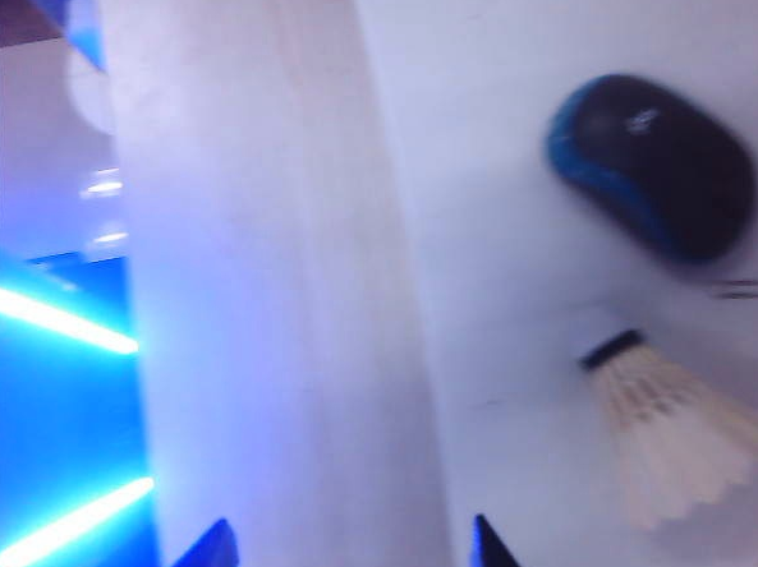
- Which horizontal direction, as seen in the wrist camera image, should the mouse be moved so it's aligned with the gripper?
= left
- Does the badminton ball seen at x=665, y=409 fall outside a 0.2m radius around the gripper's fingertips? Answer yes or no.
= no
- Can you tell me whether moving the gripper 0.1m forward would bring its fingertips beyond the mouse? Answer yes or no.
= no
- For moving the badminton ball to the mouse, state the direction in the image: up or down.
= up
